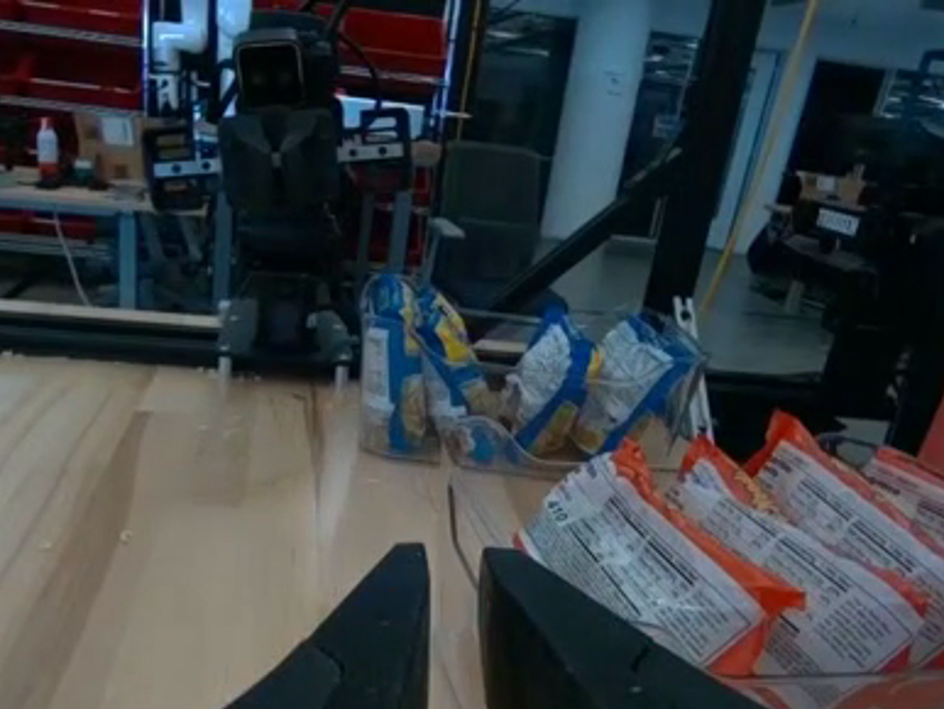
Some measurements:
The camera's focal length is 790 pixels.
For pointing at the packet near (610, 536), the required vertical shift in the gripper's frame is down.
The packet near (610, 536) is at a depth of 325 millimeters.
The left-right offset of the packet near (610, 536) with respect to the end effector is 78 millimeters right.
